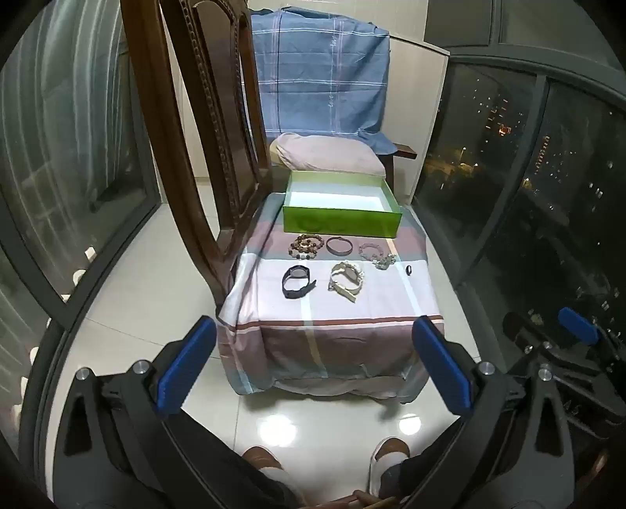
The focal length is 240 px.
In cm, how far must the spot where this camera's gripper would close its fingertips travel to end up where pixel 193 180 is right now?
22.6

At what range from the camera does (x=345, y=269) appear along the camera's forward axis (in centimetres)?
46.6

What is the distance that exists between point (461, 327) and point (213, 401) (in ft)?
3.277

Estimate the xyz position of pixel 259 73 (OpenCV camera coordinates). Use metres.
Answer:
(-0.274, -0.914, 0.992)

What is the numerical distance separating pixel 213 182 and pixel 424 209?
4.578ft

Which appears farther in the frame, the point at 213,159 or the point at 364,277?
the point at 364,277

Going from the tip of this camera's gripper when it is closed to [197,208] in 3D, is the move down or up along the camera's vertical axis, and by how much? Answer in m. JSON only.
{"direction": "up", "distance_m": 0.085}

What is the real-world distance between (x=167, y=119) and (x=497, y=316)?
3.626 ft

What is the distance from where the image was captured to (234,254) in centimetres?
39.8

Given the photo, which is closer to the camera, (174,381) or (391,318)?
(174,381)

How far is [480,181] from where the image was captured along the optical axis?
881 millimetres

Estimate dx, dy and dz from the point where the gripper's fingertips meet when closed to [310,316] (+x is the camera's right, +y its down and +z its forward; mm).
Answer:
(-4, 79, 260)

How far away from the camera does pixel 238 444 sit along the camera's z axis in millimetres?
489

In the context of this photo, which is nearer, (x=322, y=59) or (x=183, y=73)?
(x=183, y=73)

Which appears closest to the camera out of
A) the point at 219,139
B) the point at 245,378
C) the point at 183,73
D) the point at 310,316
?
the point at 183,73

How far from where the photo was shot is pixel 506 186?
0.684 metres

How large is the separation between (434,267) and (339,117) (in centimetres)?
94.7

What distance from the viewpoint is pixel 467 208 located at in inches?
39.03

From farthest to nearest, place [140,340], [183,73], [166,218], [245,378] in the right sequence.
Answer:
[166,218] > [140,340] > [245,378] > [183,73]

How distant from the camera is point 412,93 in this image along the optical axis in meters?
1.085

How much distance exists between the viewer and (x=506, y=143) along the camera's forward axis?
0.674m

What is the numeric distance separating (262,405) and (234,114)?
0.749 m

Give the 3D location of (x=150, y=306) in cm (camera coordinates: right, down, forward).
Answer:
(-66.2, 23.6, 79.9)

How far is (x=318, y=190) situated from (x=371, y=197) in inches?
6.44

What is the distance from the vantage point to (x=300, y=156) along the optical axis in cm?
73.5

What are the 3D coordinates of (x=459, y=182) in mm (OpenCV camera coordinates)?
(770, -344, 1056)

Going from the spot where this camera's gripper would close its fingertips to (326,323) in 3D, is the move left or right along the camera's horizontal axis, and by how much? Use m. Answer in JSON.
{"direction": "right", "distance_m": 0.024}
